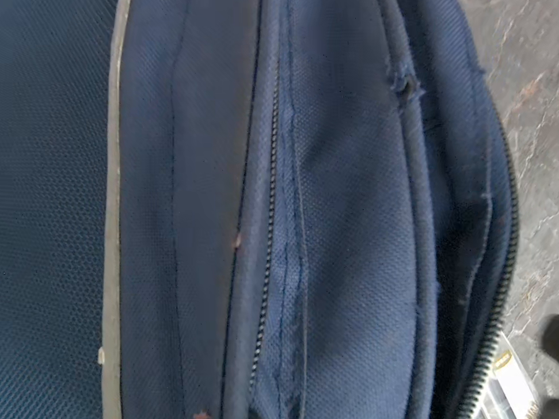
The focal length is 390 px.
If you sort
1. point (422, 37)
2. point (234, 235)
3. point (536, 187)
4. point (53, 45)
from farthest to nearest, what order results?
1. point (536, 187)
2. point (53, 45)
3. point (422, 37)
4. point (234, 235)

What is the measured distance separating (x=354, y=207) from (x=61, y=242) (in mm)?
107

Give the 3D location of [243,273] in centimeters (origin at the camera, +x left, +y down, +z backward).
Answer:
(0.9, 1.4, -9.0)

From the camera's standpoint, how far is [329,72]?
0.123 metres

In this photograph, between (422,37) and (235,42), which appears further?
(422,37)

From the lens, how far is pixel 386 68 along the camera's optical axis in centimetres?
11.5

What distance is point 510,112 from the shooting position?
1.286ft

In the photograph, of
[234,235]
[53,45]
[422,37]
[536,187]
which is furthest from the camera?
[536,187]

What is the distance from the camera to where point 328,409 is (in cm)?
10.4

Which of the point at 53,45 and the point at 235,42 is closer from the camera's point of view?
the point at 235,42

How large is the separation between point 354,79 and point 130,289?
9.4cm

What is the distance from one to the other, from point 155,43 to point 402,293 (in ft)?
0.356

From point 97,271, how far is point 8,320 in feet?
0.129

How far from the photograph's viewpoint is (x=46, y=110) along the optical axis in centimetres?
15.2

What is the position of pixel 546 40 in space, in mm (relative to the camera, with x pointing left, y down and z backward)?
(-256, -153, -419)

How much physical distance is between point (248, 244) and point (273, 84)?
0.037 m

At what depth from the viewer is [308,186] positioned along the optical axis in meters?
0.114

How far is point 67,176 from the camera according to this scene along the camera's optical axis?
0.468 ft

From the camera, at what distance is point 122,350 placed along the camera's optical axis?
0.121 meters

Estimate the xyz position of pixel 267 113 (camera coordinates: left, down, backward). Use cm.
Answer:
(0.3, -2.1, -9.4)

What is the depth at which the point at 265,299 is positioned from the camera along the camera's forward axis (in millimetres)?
93
